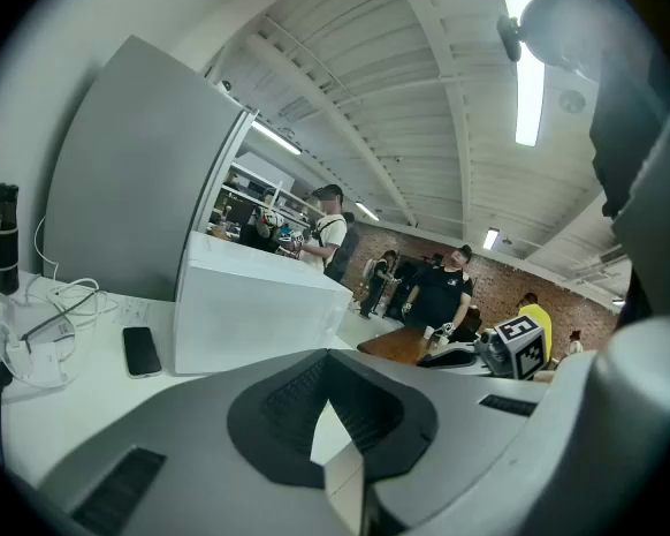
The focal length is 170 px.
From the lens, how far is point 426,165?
2.148m

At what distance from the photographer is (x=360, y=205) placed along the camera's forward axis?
12.243ft

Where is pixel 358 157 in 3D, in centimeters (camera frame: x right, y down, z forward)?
(39.5, -181.8, 254.5)

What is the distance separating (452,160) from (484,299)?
294.2 cm

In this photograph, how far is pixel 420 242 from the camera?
3.643 m

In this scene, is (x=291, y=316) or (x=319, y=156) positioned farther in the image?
(x=319, y=156)

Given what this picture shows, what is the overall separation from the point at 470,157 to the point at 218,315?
2.778 meters

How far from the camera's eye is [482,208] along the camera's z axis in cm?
241.1

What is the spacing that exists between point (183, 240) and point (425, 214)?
4.041 meters

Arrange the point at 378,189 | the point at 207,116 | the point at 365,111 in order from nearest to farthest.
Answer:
the point at 207,116
the point at 365,111
the point at 378,189

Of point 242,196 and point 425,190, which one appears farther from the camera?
point 425,190

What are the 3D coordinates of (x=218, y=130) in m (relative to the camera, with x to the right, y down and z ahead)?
(-0.388, -0.454, 0.415)

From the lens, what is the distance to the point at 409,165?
2311mm

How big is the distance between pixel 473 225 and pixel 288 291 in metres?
4.101

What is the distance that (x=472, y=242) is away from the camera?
3.551 meters

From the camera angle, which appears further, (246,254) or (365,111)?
(365,111)

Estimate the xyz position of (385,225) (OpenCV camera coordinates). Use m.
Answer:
(1.189, -1.005, 3.959)

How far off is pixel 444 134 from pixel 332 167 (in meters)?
2.173

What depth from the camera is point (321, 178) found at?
11.570ft

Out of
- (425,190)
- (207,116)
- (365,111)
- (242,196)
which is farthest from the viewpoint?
(425,190)

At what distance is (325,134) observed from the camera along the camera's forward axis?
2.215m

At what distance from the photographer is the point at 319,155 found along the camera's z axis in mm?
2833

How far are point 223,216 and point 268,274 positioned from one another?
2.375 metres
